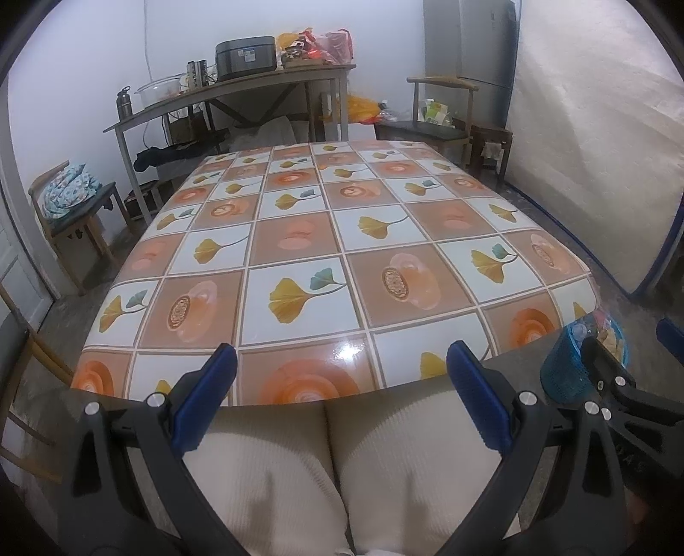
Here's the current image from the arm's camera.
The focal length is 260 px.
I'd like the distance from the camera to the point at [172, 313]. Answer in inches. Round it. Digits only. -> 8
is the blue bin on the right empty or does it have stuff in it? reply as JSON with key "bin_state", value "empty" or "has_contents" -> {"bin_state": "has_contents"}
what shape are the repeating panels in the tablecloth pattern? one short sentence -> The panels are square.
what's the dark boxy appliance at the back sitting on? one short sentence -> It's sitting on a grey table against the back wall.
